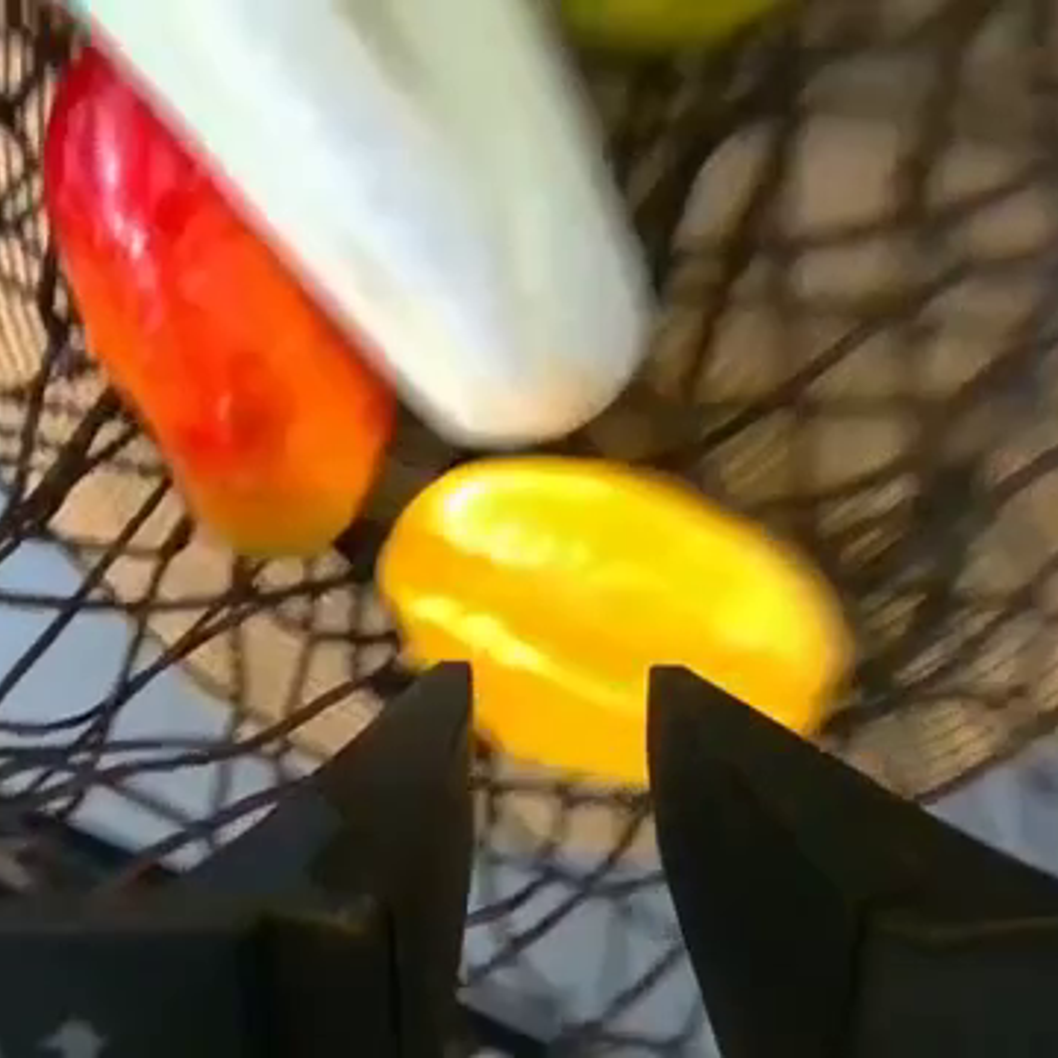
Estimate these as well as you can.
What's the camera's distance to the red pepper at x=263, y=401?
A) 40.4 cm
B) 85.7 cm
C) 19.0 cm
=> C
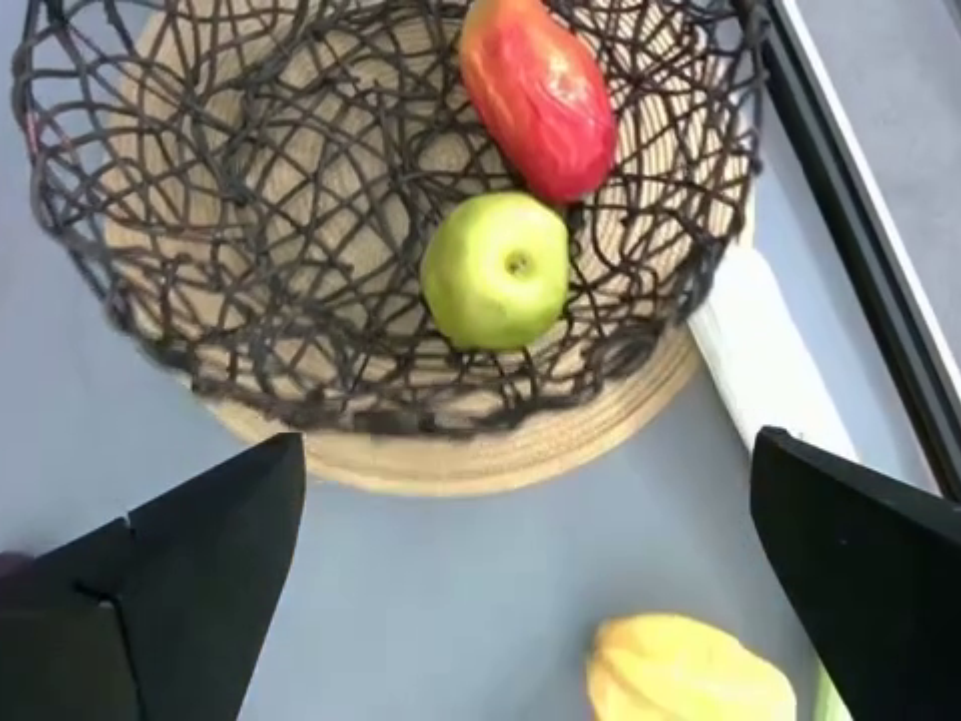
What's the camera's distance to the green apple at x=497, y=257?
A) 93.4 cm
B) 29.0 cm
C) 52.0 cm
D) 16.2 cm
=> B
